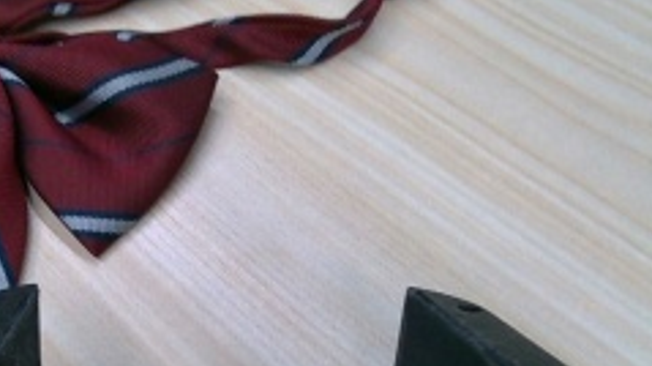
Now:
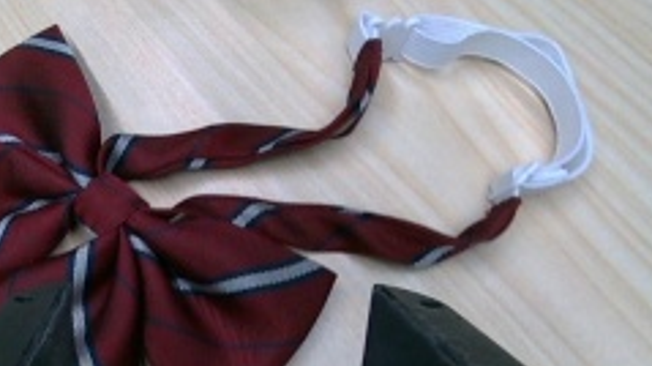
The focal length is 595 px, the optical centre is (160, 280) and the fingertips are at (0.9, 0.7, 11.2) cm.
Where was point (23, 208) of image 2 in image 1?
out of view
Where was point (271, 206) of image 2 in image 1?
[143, 34]
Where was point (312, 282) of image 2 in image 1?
[195, 78]
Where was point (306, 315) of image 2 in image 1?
[194, 111]
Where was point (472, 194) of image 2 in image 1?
out of view
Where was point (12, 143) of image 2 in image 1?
out of view
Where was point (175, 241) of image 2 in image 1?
[43, 60]
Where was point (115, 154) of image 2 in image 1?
out of view
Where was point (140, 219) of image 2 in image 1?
[3, 48]
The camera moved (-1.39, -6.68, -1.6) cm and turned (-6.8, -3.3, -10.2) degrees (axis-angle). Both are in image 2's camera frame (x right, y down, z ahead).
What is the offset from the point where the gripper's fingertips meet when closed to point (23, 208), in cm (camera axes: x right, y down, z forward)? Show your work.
In image 1: out of view, so can't triangulate
Depth by eye ~ 17.3 cm
Right of the camera = (x - centre x) * depth / focal length = (23 - 160) * 17.3 / 595 = -4.0 cm
Down from the camera = (y - centre y) * depth / focal length = (208 - 280) * 17.3 / 595 = -2.1 cm
Offset = (right, down, depth) - fingertips = (-4.0, -2.1, 17.3) - (0.9, 0.7, 11.2) = (-4.9, -2.8, 6.1) cm
Between the fingers? no
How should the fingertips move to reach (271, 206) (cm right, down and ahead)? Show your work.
In image 1: (143, 34)
Lens distortion: small
With the camera's turn undone = (143, 34) rotated by (6.8, 3.3, 10.2) degrees = (230, -50)
Disparity in y = -50 - 206 = -256 px
Pixels from centre = -50 - 280 = -330 px
Depth = (focal length * move down - pixels from centre * move ahead) / disparity = (595 * (-6.68) - (-330) * (-1.6)) / (-256) = (-3974.6 - 528) / (-256) = -4502.6 / (-256) = 17.6 cm
Right of the camera = (x - centre x) * depth / focal length = (271 - 160) * 17.6 / 595 = 3.3 cm
Down from the camera = (y - centre y) * depth / focal length = (206 - 280) * 17.6 / 595 = -2.2 cm
Offset = (right, down, depth) - fingertips = (3.3, -2.2, 17.6) - (0.9, 0.7, 11.2) = (2.4, -2.9, 6.4) cm
Between the fingers? no
